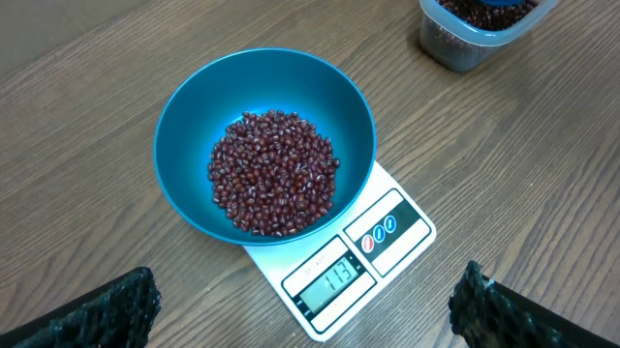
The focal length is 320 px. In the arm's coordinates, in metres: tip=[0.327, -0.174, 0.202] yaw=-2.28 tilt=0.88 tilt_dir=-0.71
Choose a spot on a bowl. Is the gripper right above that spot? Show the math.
Bowl: pixel (185, 127)
Spot straight below the gripper: (309, 305)
Offset right in the picture ~ -0.106 m
Offset up in the picture ~ 0.137 m
Picture right, in the arm's axes = (cos(yaw), sin(yaw)) = (cos(-2.28), sin(-2.28)) = (-0.651, -0.759)
Picture up, in the arm's axes = (-sin(yaw), cos(yaw)) = (0.759, -0.651)
Move = offset right * picture right + offset up * picture up = -0.106 * (-0.651, -0.759) + 0.137 * (0.759, -0.651) = (0.173, -0.009) m
Target = tip + move = (0.327, -0.174) + (0.173, -0.009) = (0.500, -0.183) m
Distance to move = sqrt(0.173**2 + (-0.009)**2) = 0.173 m
Lined up (within 0.02 m)? 0.173 >= 0.02, so no
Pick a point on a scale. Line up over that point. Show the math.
Scale: pixel (387, 232)
Spot straight below the gripper: (309, 305)
Offset right in the picture ~ 0.072 m
Offset up in the picture ~ 0.063 m
Picture right, in the arm's axes = (cos(yaw), sin(yaw)) = (cos(-2.28), sin(-2.28)) = (-0.651, -0.759)
Picture up, in the arm's axes = (-sin(yaw), cos(yaw)) = (0.759, -0.651)
Move = offset right * picture right + offset up * picture up = 0.072 * (-0.651, -0.759) + 0.063 * (0.759, -0.651) = (0.001, -0.096) m
Target = tip + move = (0.327, -0.174) + (0.001, -0.096) = (0.328, -0.270) m
Distance to move = sqrt(0.001**2 + (-0.096)**2) = 0.096 m
Lined up to begin with (within 0.02 m)? 0.096 >= 0.02, so no
